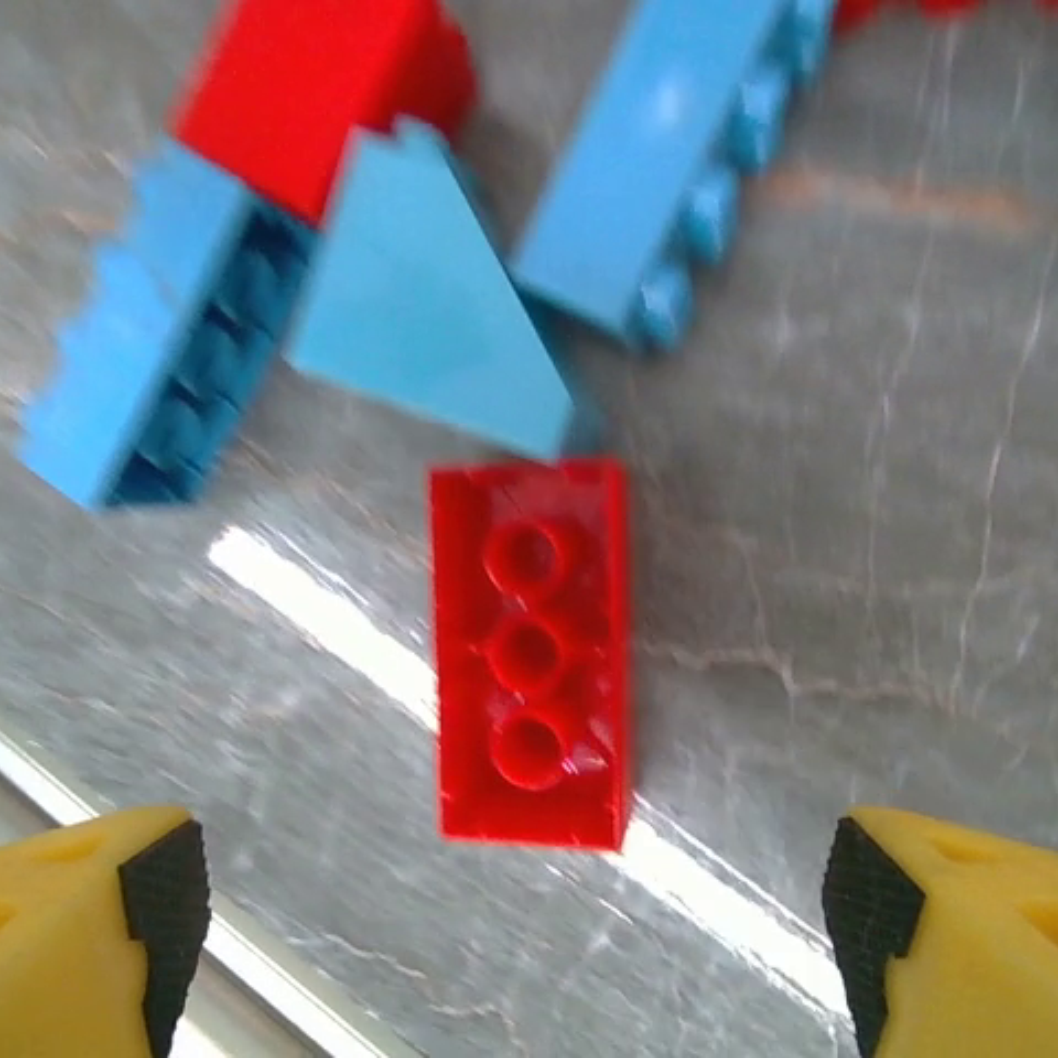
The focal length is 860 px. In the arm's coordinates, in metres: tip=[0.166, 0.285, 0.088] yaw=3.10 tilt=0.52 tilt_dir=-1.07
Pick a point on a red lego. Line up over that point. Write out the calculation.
Red lego: pixel (530, 538)
Going straight down, the gripper lands at: (602, 731)
Error right in the picture ≈ -0.012 m
Error up in the picture ≈ 0.033 m
Picture right, in the arm's axes = (cos(yaw), sin(yaw)) = (cos(3.10), sin(3.10)) = (-0.999, 0.042)
Picture up, in the arm's axes = (-sin(yaw), cos(yaw)) = (-0.042, -0.999)
Move = error right * picture right + error up * picture up = -0.012 * (-0.999, 0.042) + 0.033 * (-0.042, -0.999) = (0.011, -0.033) m
New position = tip + move = (0.166, 0.285) + (0.011, -0.033) = (0.177, 0.252) m
Length of the move = sqrt(0.011^2 + (-0.033)^2) = 0.035 m
Already lined up (within 0.02 m)? 0.035 >= 0.02, so no
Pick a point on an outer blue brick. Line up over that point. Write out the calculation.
Outer blue brick: pixel (166, 351)
Going straight down, the gripper lands at: (602, 731)
Error right in the picture ≈ -0.072 m
Error up in the picture ≈ 0.064 m
Picture right, in the arm's axes = (cos(yaw), sin(yaw)) = (cos(3.10), sin(3.10)) = (-0.999, 0.042)
Picture up, in the arm's axes = (-sin(yaw), cos(yaw)) = (-0.042, -0.999)
Move = error right * picture right + error up * picture up = -0.072 * (-0.999, 0.042) + 0.064 * (-0.042, -0.999) = (0.069, -0.067) m
New position = tip + move = (0.166, 0.285) + (0.069, -0.067) = (0.235, 0.218) m
Length of the move = sqrt(0.069^2 + (-0.067)^2) = 0.096 m
Already lined up (within 0.02 m)? 0.096 >= 0.02, so no
